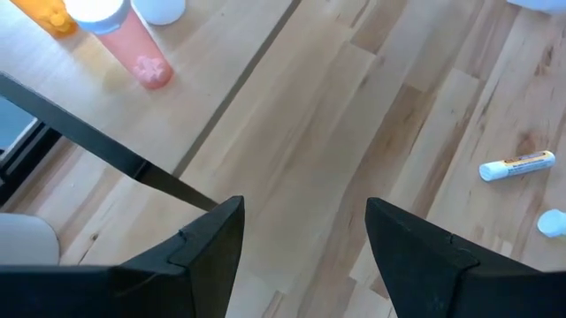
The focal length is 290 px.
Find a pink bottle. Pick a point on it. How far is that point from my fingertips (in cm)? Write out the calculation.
Where the fingertips would meet: pixel (311, 211), depth ≈ 11.0 cm
Pink bottle: pixel (104, 17), depth ≈ 12.7 cm
Forward = object depth - fingertip depth = 12.7 - 11.0 = 1.7 cm
Right of the fingertips ≈ -9.1 cm
Down from the fingertips ≈ -8.4 cm
Distance = sqrt(forward^2 + right^2 + down^2) = sqrt(1.7^2 + (-9.1)^2 + (-8.4)^2) = 12.5 cm
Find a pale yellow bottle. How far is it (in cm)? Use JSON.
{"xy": [51, 21], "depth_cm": 18.9}
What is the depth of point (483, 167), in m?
0.306
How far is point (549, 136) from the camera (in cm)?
32.1
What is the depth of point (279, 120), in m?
0.336
